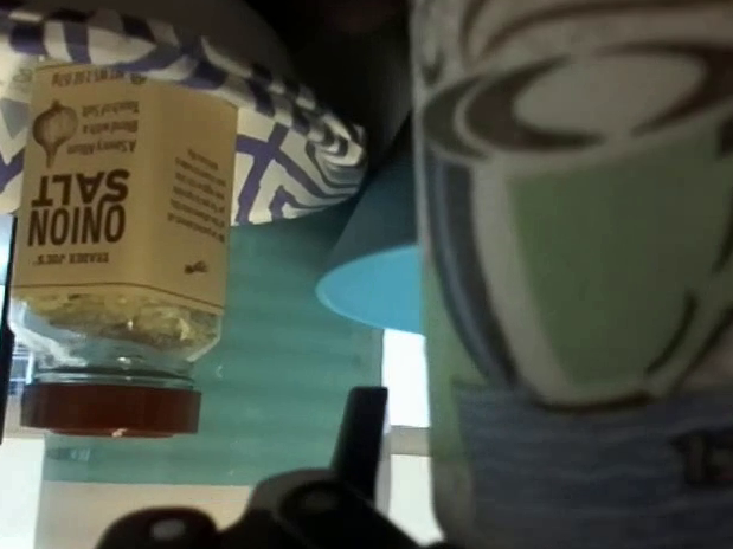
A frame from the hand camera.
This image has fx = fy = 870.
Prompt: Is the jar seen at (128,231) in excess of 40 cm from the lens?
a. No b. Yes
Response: a. No

